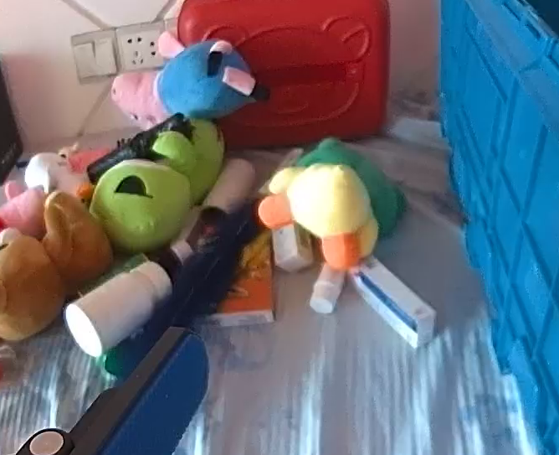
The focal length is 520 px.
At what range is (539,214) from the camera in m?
0.24

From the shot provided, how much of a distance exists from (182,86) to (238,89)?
6.8 centimetres

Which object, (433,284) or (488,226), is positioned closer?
(488,226)

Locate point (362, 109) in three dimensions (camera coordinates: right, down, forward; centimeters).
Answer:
(11.3, -16.3, 69.7)

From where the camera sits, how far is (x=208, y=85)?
0.57 metres

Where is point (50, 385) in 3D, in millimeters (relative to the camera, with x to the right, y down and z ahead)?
(-240, 158, 472)

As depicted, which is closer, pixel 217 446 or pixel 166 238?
pixel 217 446

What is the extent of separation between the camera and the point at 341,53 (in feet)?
2.13

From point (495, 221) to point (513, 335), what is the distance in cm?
8.3

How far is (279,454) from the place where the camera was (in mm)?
398

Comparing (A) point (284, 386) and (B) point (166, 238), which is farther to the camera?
(B) point (166, 238)

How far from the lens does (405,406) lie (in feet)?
1.37

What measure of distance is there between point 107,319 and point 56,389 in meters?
0.12

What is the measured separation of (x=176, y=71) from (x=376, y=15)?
0.874ft

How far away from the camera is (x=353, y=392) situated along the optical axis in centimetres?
43.6

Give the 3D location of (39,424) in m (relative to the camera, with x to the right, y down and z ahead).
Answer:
(-0.242, 0.187, 0.436)

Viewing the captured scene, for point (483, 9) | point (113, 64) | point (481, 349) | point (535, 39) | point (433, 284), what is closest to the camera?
point (535, 39)

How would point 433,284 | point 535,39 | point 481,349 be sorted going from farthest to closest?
1. point 433,284
2. point 481,349
3. point 535,39

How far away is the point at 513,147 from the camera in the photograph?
0.28 metres

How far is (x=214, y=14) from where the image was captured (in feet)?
2.04

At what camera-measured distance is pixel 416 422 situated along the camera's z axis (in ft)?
1.32

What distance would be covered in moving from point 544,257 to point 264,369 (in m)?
0.29

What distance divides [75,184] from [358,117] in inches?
15.44
